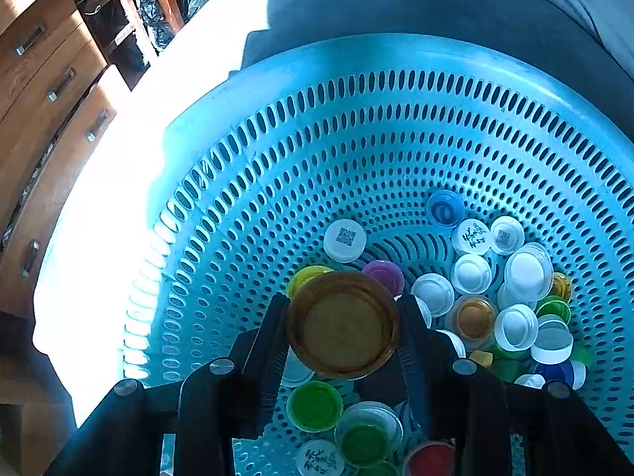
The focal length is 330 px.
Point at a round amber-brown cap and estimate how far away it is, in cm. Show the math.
Position in the image: (343, 325)
Edges: (342, 270), (342, 379)
Apparent size = 379 - 270 = 109 px
True size: about 3.7 cm
Distance from the camera = focal length * true size / apparent size = 330 * 3.7 / 109 = 11.2 cm
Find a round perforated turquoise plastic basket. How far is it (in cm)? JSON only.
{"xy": [445, 118], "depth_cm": 20.5}
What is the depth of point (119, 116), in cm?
28.1
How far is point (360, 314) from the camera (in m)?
0.109
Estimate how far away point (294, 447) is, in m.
0.162
